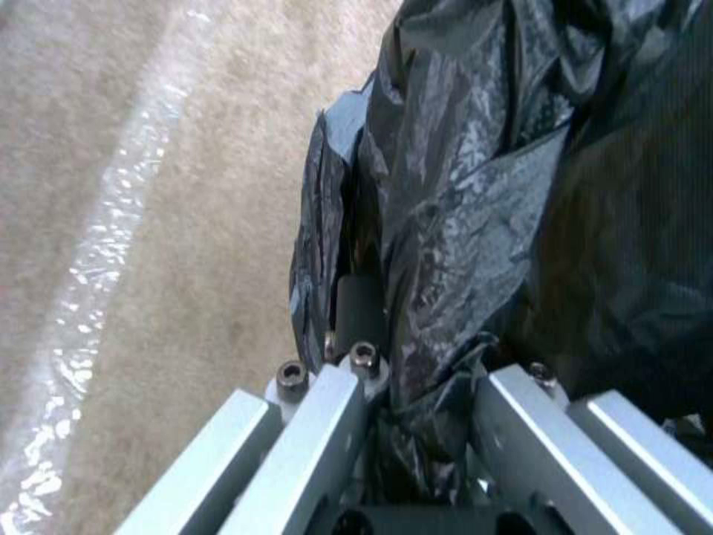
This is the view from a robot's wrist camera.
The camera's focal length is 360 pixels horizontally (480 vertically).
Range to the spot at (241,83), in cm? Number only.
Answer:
44.3
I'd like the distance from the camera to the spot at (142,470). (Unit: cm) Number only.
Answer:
31.6
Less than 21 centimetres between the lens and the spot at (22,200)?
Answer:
nope
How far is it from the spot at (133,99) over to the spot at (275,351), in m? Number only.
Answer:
0.266
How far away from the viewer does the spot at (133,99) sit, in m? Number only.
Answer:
0.401
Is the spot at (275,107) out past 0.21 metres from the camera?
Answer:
yep
